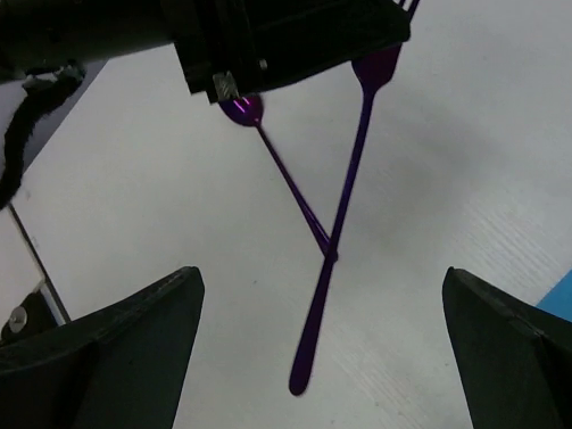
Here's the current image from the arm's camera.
Question: Which direction, right or left from the camera's perspective, does the purple fork at pixel [375, 67] travel if someone pushes it directly away from the spoon at pixel [245, 112]?
Answer: right

Question: If the spoon at pixel [245, 112] were moved slightly rightward in the frame, would it get farther from the purple fork at pixel [375, 67] in the image?
Answer: no

Question: Suppose a cable pulls the purple fork at pixel [375, 67] and the spoon at pixel [245, 112] toward the lens at the same speed. Does the purple fork at pixel [375, 67] arrive first?
Answer: yes

